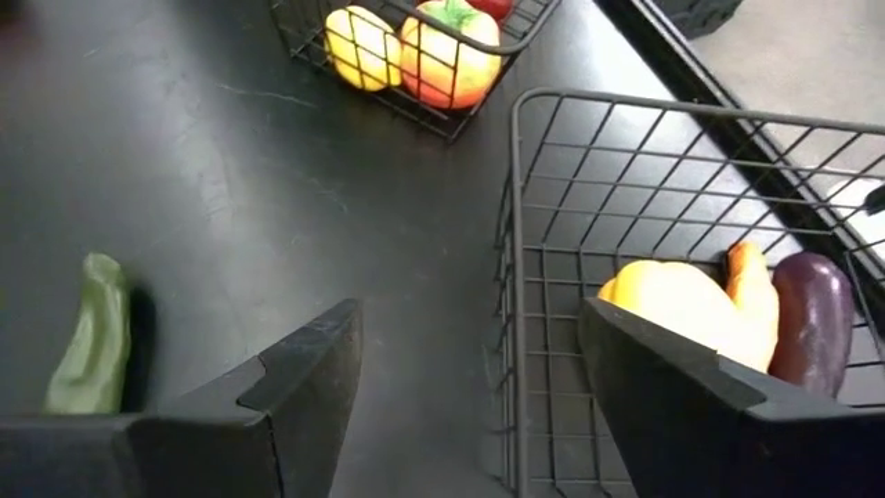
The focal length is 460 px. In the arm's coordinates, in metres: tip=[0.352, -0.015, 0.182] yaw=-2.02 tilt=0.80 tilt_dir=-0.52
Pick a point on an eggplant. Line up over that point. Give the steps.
Eggplant: at (809, 281)
Where the gripper would land: (436, 408)
Gap right in the picture ≈ 0.247 m
Gap up in the picture ≈ 0.077 m
Picture right, in the arm's axes = (cos(yaw), sin(yaw)) = (cos(-2.02), sin(-2.02)) = (-0.434, -0.901)
Picture up, in the arm's axes = (-sin(yaw), cos(yaw)) = (0.901, -0.434)
Move = gap right · picture right + gap up · picture up = 0.247 · (-0.434, -0.901) + 0.077 · (0.901, -0.434) = (-0.038, -0.256) m
New position = tip + move = (0.352, -0.015) + (-0.038, -0.256) = (0.314, -0.271) m
Distance to move = √((-0.038)² + (-0.256)²) = 0.259 m
Lined up before moving (within 0.02 m)? 0.259 ≥ 0.02, so no
